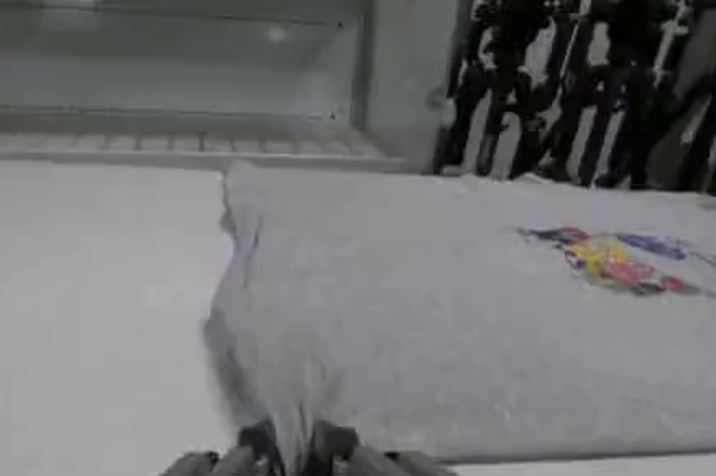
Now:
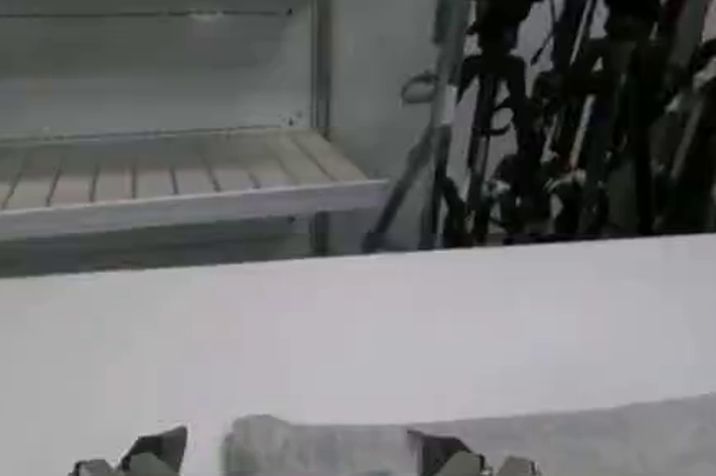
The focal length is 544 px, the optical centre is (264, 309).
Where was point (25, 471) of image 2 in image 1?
[147, 229]
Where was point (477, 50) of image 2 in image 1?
[492, 66]
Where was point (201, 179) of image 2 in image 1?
[253, 145]
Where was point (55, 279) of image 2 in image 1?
[154, 169]
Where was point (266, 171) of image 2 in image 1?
[306, 145]
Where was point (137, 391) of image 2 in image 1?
[207, 212]
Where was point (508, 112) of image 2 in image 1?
[513, 116]
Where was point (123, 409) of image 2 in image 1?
[200, 216]
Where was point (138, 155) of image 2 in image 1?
[205, 128]
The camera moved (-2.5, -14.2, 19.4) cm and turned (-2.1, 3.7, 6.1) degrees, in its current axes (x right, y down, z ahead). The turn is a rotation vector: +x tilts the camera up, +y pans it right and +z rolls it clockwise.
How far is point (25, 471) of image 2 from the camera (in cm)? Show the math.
Same point in image 1: (147, 229)
Lens distortion: small
Corrected for the turn = (147, 229) rotated by (2.1, -3.7, -6.1) degrees = (100, 222)
Shift in y = 222 − 471 = -249 px
Pixels from centre = 222 − 309 = -87 px
Depth = (focal length × move down − pixels from centre × move ahead) / shift = (544 × (-14.2) − (-87) × 19.4) / (-249) = (-7724.8 − (-1687.8)) / (-249) = -6037 / (-249) = 24.2 cm
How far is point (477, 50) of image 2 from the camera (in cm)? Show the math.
Same point in image 1: (492, 66)
Lens distortion: small
Corrected for the turn = (492, 66) rotated by (2.1, -3.7, -6.1) degrees = (428, 27)
Shift in x = 428 − 477 = -49 px
Pixels from centre = 428 − 264 = 164 px
Depth = (focal length × move right − pixels from centre × move ahead) / shift = (544 × (-2.5) − 164 × 19.4) / (-49) = (-1360 − 3181.6) / (-49) = -4541.6 / (-49) = 92.7 cm
